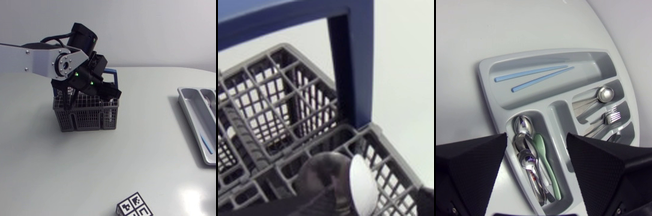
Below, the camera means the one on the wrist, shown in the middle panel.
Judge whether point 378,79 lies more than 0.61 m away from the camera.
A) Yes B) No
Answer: B)
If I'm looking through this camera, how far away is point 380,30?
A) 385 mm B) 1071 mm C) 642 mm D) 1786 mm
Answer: A)
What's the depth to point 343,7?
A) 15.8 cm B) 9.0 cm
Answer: B)
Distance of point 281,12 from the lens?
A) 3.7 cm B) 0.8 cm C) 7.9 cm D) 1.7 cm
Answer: C)
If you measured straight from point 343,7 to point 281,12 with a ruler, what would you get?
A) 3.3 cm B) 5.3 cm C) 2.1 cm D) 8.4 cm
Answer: C)
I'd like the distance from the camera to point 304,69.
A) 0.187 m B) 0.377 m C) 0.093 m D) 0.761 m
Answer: A)
